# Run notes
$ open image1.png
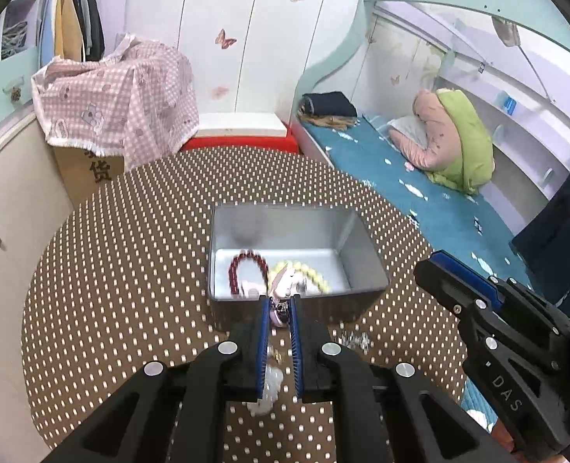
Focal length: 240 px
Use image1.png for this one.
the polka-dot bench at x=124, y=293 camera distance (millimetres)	200
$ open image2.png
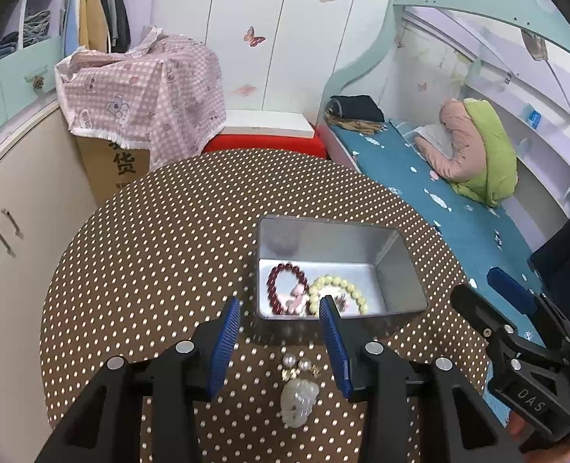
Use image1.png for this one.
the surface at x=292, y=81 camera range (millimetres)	1368
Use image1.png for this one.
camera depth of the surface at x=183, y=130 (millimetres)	1099
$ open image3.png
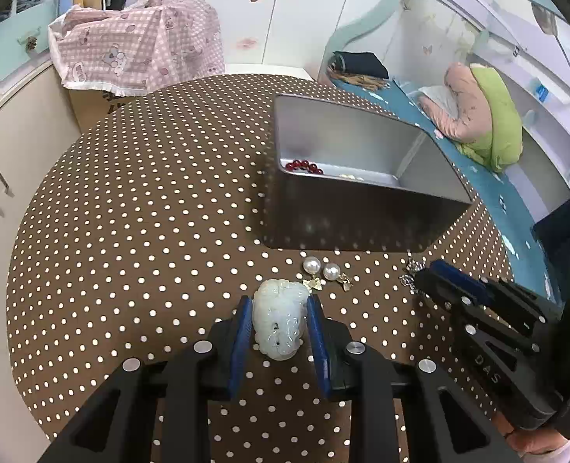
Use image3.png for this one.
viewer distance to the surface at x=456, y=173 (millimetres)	152
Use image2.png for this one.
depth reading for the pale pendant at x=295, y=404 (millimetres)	159
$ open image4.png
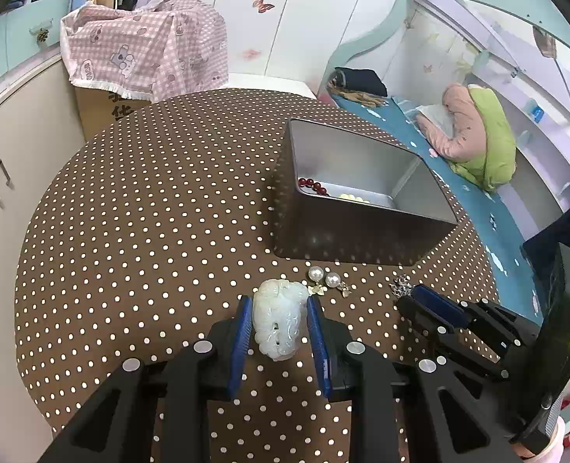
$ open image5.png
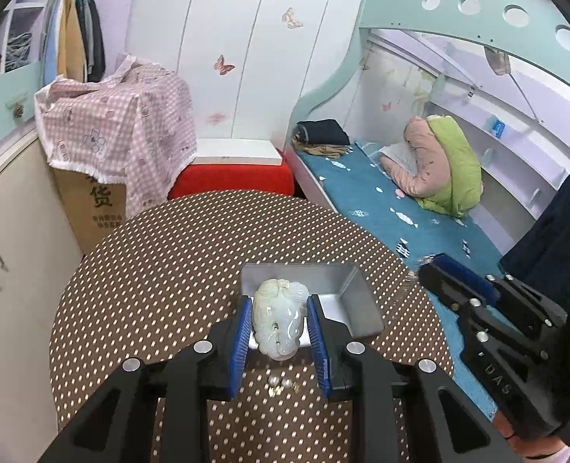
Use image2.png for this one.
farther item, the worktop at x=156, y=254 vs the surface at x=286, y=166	surface at x=286, y=166
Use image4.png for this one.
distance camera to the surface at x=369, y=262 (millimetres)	200
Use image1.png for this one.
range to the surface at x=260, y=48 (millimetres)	1155
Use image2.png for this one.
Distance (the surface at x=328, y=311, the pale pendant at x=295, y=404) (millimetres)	118
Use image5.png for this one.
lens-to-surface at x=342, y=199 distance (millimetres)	1110
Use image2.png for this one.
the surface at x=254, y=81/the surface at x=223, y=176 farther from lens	surface at x=254, y=81
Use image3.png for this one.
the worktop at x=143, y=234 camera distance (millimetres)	154
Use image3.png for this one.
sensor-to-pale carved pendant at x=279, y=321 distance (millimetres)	117
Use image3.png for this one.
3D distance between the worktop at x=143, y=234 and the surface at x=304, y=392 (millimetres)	151
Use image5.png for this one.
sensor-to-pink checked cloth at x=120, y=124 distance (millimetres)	590
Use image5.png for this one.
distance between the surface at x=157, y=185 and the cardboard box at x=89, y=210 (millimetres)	377
